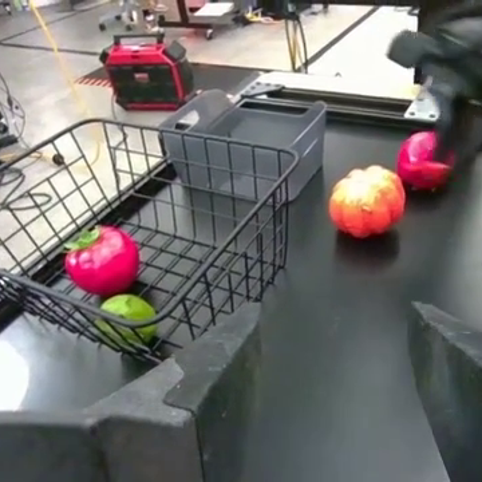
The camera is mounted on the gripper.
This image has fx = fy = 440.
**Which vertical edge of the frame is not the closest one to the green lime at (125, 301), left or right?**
right

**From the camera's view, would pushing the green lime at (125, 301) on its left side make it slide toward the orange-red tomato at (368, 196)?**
yes

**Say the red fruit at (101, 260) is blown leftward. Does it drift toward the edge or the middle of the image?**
the edge

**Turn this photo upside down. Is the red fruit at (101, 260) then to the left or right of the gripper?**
right

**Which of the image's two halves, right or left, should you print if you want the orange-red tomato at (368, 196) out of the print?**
left

